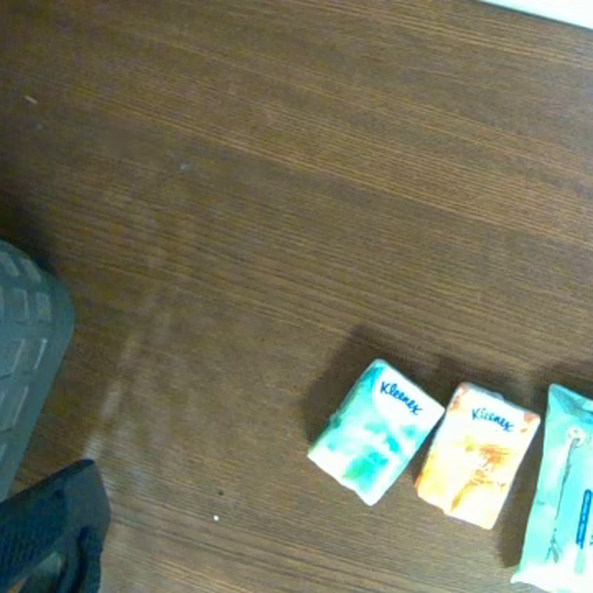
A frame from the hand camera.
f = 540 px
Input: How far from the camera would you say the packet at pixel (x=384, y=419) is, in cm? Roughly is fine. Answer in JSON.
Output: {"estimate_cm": 33}
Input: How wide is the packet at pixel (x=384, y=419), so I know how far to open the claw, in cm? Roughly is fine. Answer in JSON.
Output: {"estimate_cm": 5}
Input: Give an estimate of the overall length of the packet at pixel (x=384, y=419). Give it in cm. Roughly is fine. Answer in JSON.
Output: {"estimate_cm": 7}
